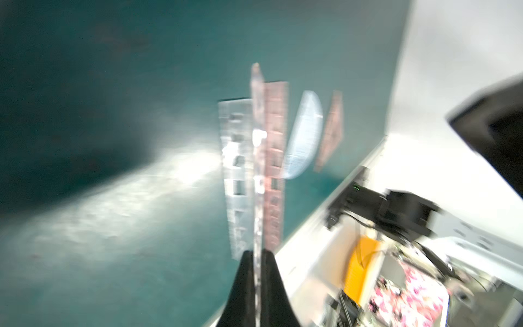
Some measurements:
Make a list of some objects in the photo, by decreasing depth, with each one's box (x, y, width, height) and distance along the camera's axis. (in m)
yellow object: [344, 236, 37, 70], 0.662 m
clear plastic protractor: [282, 91, 41, 88], 0.243 m
clear plastic stencil ruler: [263, 82, 25, 169], 0.183 m
clear plastic stencil ruler: [218, 99, 36, 161], 0.156 m

